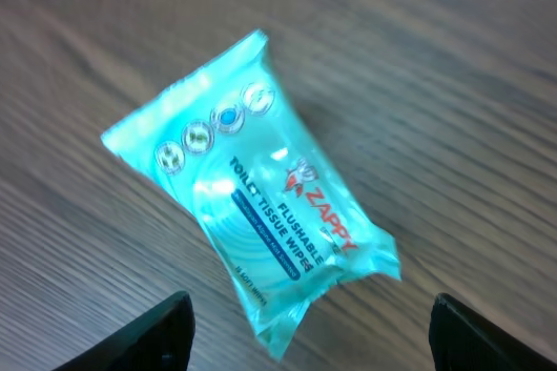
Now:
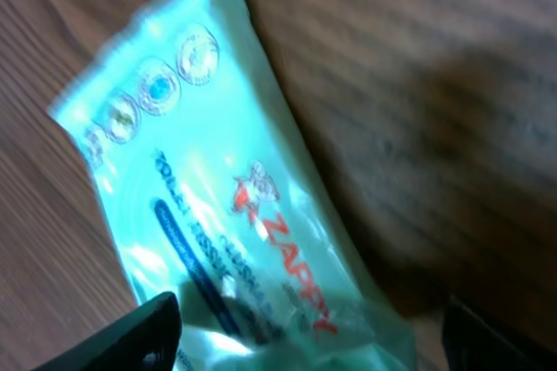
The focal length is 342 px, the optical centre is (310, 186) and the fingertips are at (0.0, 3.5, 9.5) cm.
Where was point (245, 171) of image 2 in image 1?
[293, 165]
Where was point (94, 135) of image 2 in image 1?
[167, 149]
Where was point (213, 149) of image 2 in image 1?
[272, 153]
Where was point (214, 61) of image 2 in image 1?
[271, 98]
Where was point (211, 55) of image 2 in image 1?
[268, 94]
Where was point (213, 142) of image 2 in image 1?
[271, 149]
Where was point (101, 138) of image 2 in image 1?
[176, 151]
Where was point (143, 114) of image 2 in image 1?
[216, 134]
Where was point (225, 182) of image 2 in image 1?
[280, 173]
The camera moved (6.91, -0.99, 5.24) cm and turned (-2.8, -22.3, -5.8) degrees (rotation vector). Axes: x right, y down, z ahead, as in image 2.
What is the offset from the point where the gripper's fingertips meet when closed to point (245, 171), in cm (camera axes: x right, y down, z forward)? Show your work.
Same point in image 1: (293, 165)
Lens distortion: small
Without the rotation = (293, 165) rotated by (2.8, 22.3, 5.8) degrees = (434, 152)
Parallax in x = 434 - 245 = 189 px
Pixels from centre = 434 - 310 = 124 px
Depth = (focal length * move right - pixels from centre * move ahead) / parallax = (342 * 6.91 - 124 * 5.24) / 189 = (2363.22 - 649.76) / 189 = 1713.46 / 189 = 9.1 cm
Right of the camera = (x - centre x) * depth / focal length = (245 - 310) * 9.1 / 342 = -1.7 cm
Down from the camera = (y - centre y) * depth / focal length = (171 - 186) * 9.1 / 342 = -0.4 cm
Offset = (right, down, depth) - fingertips = (-1.7, -0.4, 9.1) - (0.0, 3.5, 9.5) = (-1.7, -3.9, -0.4) cm
Between the fingers? no
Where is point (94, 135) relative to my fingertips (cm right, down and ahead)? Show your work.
Same point in image 1: (167, 149)
Lens distortion: small
Without the rotation = (167, 149) rotated by (2.8, 22.3, 5.8) degrees = (312, 128)
Parallax in x = 312 - 94 = 218 px
Pixels from centre = 312 - 310 = 2 px
Depth = (focal length * move right - pixels from centre * move ahead) / parallax = (342 * 6.91 - 2 * 5.24) / 218 = (2363.22 - 10.48) / 218 = 2352.74 / 218 = 10.8 cm
Right of the camera = (x - centre x) * depth / focal length = (94 - 310) * 10.8 / 342 = -6.8 cm
Down from the camera = (y - centre y) * depth / focal length = (135 - 186) * 10.8 / 342 = -1.6 cm
Offset = (right, down, depth) - fingertips = (-6.8, -1.6, 10.8) - (0.0, 3.5, 9.5) = (-6.8, -5.1, 1.3) cm
Between the fingers? no
